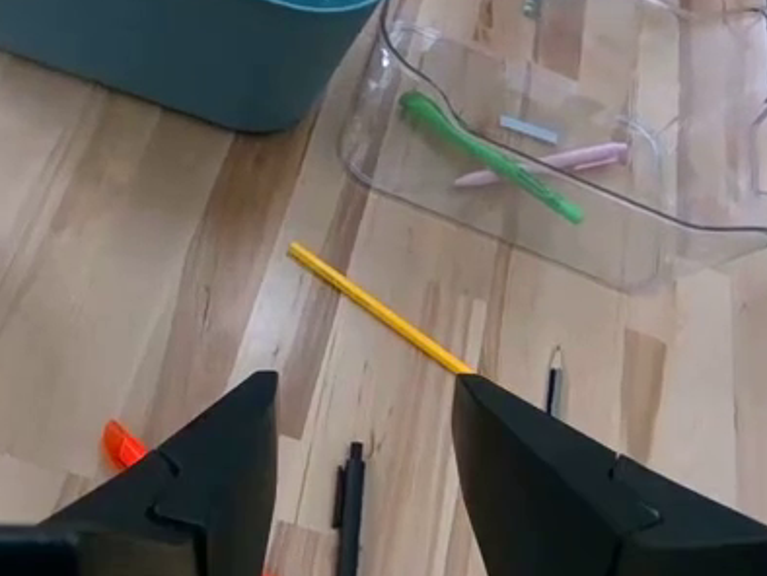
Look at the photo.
The red-orange pen at column 123, row 446: how far in front of the fingers, along the direction the hand points? -> 15.4 centimetres
Measured only along the gripper's pointing direction, how far away from the fingertips is the black pen at column 351, row 475? -> 16.9 centimetres
to point at the red-orange pen at column 123, row 446 how must the gripper move in left right and up down -> 10.2 centimetres to the left, 11.0 centimetres down
Is the yellow pencil less than 50 centimetres away from the gripper tips or not? -> yes
up or down, end-effector frame, gripper line to the black pen at column 351, row 475, how far -> 13.7 centimetres down
